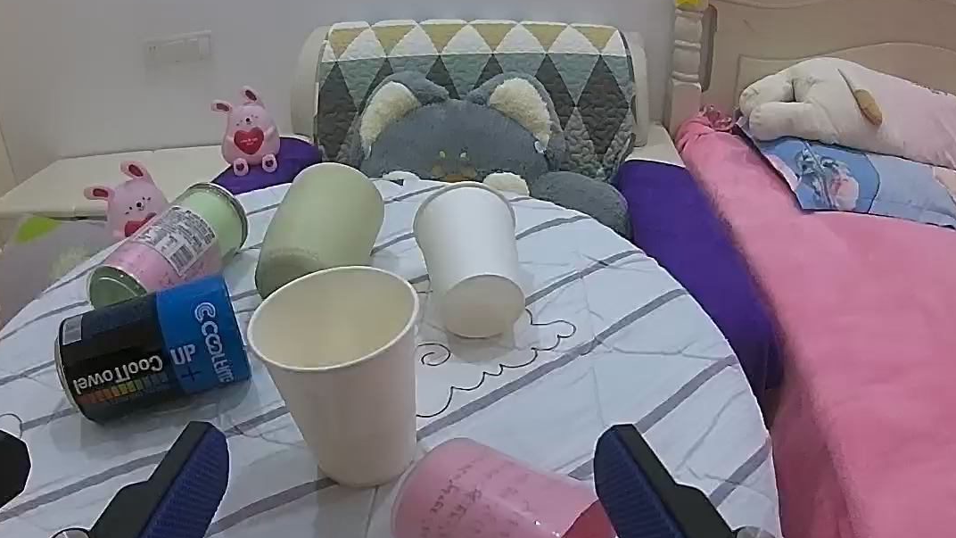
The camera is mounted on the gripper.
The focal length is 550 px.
Question: Seen from the camera, is the motion left or right when the hand shifts sideways from where the paper cup at column 336, row 337 is to where the pink cup at column 509, row 534 is?
1) right
2) left
Answer: 1) right

Question: To line the pink cup at column 509, row 534 up horizontally with the paper cup at column 336, row 337 in the image, which way should it slide, left or right?
1) left
2) right
Answer: 1) left

Question: If the image is revealed gradually from the bottom up, which of the pink cup at column 509, row 534 or the paper cup at column 336, row 337 appears last?
1) the pink cup
2) the paper cup
Answer: 2) the paper cup

Question: In 'the pink cup at column 509, row 534 is ___ the camera than the paper cup at column 336, row 337', which phrase, closer to or farther from, would make the sentence wrong?
1) farther from
2) closer to
Answer: 1) farther from

